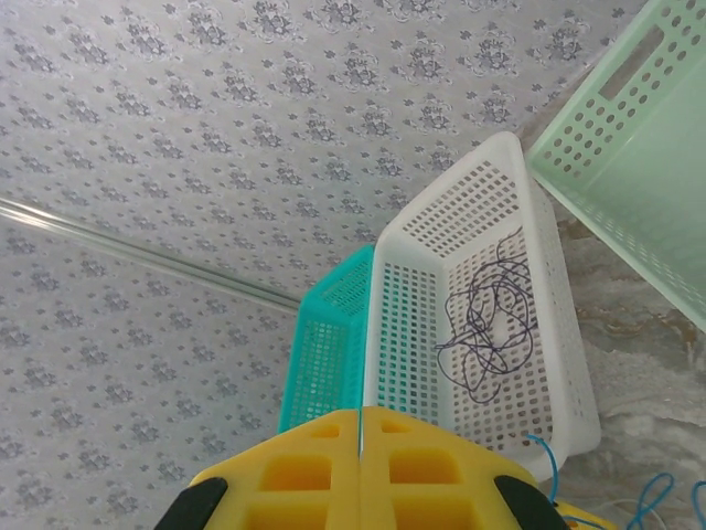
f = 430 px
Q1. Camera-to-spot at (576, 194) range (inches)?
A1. ~16.9 inches.

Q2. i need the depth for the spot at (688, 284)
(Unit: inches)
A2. ~13.4 inches.

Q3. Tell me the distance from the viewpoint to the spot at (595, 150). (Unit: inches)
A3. ~17.5 inches.

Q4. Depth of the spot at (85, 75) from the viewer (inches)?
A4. ~23.9 inches.

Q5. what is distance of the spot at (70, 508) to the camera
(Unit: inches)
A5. ~27.0 inches.

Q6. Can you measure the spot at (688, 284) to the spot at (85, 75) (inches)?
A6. ~29.9 inches.

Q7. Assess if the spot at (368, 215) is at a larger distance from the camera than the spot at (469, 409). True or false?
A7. True.

